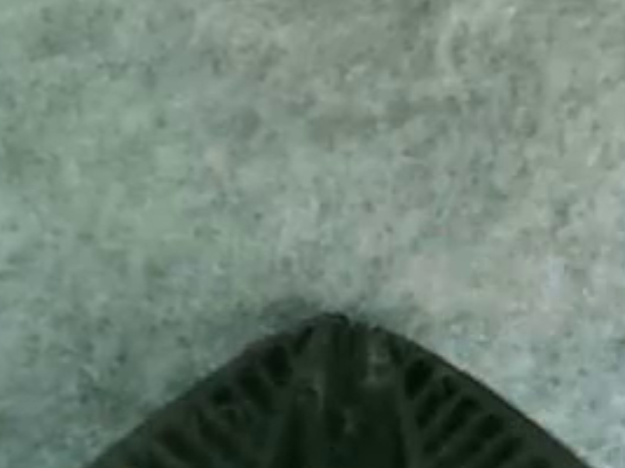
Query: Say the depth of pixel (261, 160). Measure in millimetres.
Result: 153 mm.
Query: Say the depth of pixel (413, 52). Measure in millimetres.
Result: 151 mm.
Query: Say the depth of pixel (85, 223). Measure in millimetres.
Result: 157 mm.
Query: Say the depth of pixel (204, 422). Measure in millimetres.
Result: 112 mm.
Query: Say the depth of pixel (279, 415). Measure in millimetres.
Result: 112 mm.
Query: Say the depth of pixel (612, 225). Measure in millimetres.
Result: 145 mm.
